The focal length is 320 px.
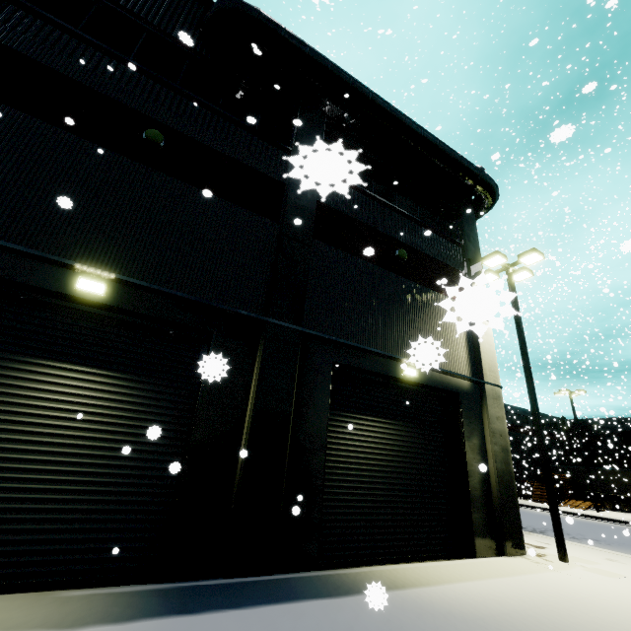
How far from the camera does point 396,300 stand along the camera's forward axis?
402 inches

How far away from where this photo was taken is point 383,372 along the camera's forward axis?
29.4 feet

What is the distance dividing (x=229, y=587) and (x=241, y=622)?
121cm

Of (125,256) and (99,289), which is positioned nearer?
(99,289)

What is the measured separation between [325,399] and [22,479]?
565 cm

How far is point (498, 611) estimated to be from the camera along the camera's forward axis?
5203mm

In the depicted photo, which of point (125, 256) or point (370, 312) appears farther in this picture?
point (370, 312)

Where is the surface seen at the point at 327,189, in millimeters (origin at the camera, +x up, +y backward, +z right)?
(289, -726, 28)

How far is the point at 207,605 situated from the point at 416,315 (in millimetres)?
8775

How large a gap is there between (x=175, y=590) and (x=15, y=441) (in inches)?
137

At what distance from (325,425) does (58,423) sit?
518cm

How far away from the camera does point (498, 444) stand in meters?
10.1

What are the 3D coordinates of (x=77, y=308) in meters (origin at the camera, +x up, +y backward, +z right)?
(0.14, -6.17, -4.65)

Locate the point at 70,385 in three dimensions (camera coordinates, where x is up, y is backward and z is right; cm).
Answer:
(-125, -567, -440)

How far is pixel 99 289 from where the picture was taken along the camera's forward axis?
19.4ft

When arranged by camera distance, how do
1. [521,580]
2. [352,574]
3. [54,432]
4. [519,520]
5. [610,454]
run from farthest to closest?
1. [610,454]
2. [519,520]
3. [521,580]
4. [352,574]
5. [54,432]

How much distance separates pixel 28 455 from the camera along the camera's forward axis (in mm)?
5113

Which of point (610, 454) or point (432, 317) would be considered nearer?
point (432, 317)

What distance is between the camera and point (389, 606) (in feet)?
16.4

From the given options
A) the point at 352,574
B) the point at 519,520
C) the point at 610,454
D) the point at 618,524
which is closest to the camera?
the point at 352,574

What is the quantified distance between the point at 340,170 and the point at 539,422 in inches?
496

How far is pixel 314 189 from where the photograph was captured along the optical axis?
31.6 feet

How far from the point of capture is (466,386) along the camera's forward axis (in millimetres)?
10578
